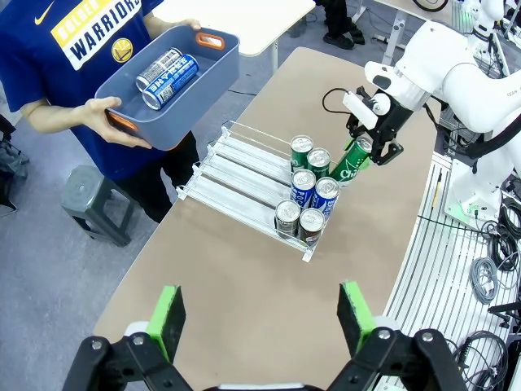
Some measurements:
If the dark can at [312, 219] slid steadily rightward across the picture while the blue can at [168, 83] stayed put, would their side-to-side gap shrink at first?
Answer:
no
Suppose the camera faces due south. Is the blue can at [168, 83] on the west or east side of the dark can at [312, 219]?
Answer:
east
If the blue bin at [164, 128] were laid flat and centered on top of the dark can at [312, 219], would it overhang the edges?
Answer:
yes
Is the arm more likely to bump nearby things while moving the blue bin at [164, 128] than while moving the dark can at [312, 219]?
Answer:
yes
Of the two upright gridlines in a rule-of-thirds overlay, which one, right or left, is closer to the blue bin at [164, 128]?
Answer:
left
